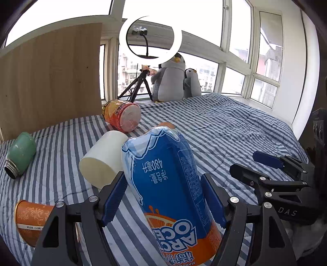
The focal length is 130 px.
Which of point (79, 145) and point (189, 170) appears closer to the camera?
point (189, 170)

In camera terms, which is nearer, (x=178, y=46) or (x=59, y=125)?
(x=59, y=125)

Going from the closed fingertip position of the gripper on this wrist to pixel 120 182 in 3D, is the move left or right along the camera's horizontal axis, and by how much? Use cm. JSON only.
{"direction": "left", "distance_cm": 3.7}

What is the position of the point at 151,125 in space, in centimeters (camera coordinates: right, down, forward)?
(-4.0, -4.3, 39.5)

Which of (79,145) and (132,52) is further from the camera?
(132,52)

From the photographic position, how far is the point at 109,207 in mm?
71

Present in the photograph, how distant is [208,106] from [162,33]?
0.453 meters

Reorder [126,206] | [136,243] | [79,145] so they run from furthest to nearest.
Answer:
[79,145]
[126,206]
[136,243]

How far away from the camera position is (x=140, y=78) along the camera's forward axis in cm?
50.3

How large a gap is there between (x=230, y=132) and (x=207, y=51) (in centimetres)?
66.6

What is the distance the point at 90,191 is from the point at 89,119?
0.297 m

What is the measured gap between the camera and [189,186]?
0.276 feet

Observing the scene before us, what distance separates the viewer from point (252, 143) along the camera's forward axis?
36.6 centimetres

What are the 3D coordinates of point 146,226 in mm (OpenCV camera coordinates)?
(-25, 122, 144)

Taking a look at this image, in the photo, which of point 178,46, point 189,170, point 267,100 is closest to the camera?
point 189,170

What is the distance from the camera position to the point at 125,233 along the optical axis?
130 mm

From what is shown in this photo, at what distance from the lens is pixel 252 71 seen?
118.0 cm

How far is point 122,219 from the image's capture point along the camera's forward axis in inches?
5.79

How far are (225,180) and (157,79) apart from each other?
0.563 metres

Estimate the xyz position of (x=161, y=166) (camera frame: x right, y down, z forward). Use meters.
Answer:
(-0.002, 0.018, 0.082)

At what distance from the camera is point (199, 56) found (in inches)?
27.71

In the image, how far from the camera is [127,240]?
4.75 inches

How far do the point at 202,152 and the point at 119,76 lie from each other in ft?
1.681

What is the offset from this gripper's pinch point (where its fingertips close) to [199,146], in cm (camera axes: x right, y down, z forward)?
(9.3, -1.5, 18.9)

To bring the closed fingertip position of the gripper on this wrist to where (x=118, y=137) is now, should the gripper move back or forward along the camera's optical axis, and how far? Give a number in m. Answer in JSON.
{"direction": "forward", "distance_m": 0.083}

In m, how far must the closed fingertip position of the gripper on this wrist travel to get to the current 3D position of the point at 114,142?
0.111

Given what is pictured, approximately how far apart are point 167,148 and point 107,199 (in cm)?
5.5
